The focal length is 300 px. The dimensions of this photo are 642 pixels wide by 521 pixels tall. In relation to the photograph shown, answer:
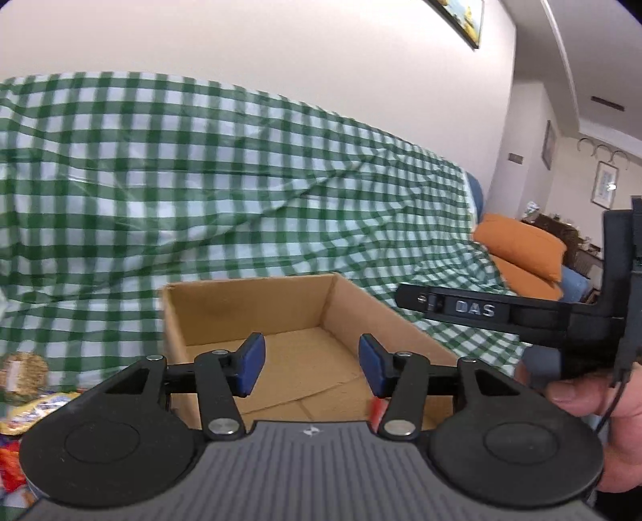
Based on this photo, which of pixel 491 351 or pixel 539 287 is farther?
pixel 539 287

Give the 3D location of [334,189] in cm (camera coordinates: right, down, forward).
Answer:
(5.4, -20.5, 75.9)

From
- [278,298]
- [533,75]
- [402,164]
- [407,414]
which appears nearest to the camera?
[407,414]

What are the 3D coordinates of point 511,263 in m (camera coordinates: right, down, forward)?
(0.876, -0.020, 1.109)

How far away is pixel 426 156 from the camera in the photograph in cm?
103.8

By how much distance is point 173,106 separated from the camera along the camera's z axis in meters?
0.487

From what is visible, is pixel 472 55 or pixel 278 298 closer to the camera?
pixel 278 298

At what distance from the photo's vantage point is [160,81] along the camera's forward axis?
0.461 m

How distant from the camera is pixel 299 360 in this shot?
423 mm

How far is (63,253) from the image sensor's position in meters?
0.400

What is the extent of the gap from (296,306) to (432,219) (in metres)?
0.801

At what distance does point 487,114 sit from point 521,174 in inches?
57.46

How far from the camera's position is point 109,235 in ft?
1.440

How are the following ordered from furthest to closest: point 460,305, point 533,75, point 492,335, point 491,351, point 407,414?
point 533,75 > point 492,335 > point 491,351 > point 460,305 > point 407,414

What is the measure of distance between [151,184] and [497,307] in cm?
57.0

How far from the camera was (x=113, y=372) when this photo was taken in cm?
31.6

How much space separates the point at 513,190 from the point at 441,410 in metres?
3.101

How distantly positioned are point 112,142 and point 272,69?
49.0cm

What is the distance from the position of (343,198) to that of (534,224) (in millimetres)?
2690

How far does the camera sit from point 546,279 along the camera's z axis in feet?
3.285

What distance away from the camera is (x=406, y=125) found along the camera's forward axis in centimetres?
107.2

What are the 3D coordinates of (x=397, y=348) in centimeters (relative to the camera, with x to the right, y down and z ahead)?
(11.7, 11.2, 39.4)
